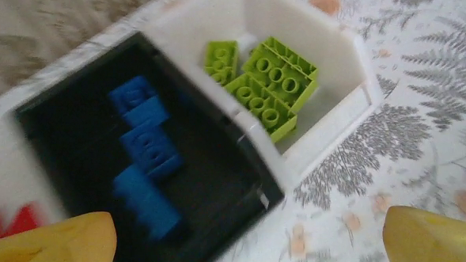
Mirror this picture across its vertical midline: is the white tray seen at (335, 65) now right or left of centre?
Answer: left
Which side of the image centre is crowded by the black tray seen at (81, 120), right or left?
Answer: left
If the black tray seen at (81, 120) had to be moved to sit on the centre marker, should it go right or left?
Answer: right
